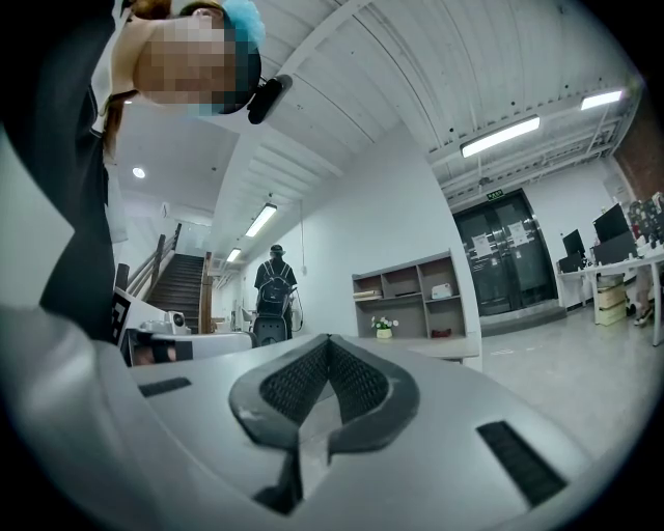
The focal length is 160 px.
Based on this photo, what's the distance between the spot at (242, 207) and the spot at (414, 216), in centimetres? 296.7
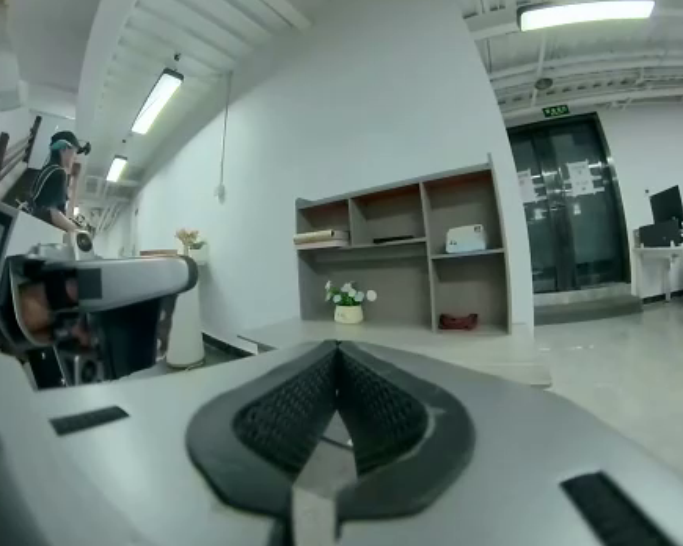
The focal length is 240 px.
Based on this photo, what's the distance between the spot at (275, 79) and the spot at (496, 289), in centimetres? 192.6
